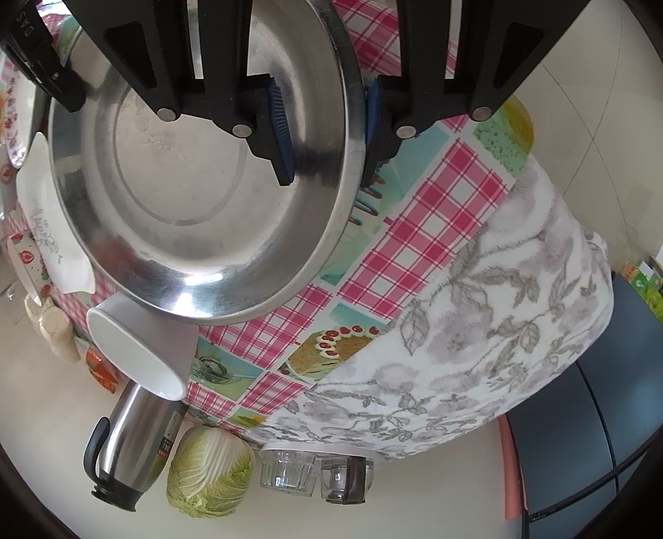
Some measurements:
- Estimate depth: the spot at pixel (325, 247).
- 11.2 centimetres
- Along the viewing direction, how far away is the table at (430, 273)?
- 15.5 centimetres
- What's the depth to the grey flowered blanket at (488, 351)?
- 19.2 centimetres
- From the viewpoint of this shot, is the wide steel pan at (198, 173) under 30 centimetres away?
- yep
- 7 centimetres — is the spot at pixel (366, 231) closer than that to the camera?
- nope
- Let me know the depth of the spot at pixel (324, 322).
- 18.4 centimetres
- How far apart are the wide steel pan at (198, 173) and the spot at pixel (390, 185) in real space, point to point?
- 11.1 centimetres
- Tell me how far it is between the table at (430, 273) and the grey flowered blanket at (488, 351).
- 12.6 centimetres
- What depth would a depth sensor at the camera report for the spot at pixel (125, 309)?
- 14.5 centimetres
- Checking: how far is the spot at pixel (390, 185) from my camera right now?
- 12.8 centimetres
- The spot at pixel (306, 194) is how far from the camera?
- 12.6 centimetres
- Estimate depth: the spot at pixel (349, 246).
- 15.0 centimetres
